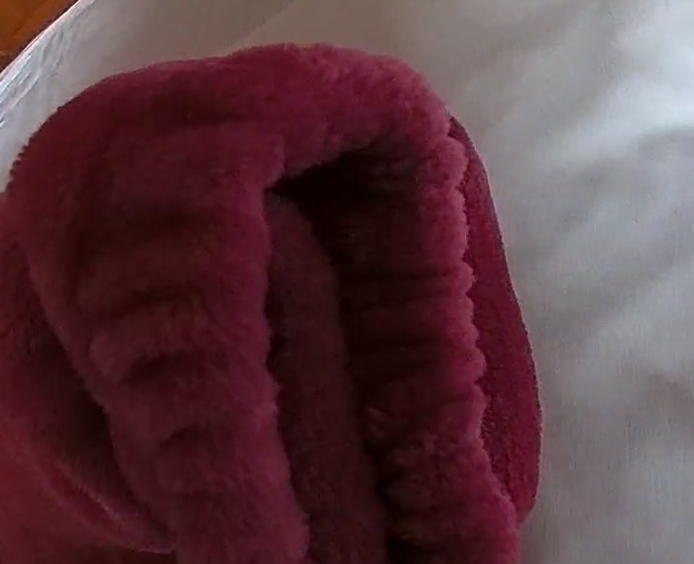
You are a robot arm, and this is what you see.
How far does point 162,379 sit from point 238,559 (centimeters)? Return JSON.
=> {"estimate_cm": 2.2}
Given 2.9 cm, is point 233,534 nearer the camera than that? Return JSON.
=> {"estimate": false}
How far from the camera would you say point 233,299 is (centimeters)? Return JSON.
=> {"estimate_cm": 6.9}
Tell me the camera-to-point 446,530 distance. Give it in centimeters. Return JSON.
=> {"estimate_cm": 7.4}
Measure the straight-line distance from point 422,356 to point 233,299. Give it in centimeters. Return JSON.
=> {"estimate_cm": 2.7}
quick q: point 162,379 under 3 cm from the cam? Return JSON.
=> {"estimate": false}
